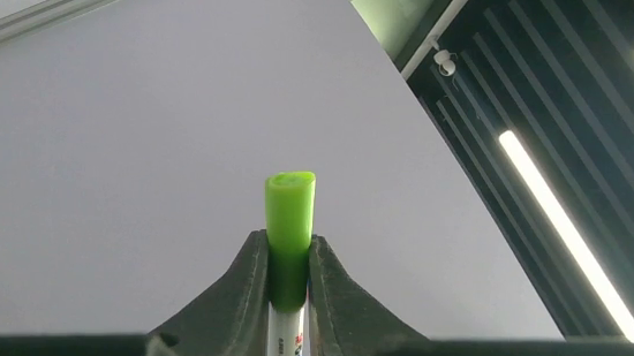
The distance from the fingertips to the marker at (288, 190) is 0.028 metres.
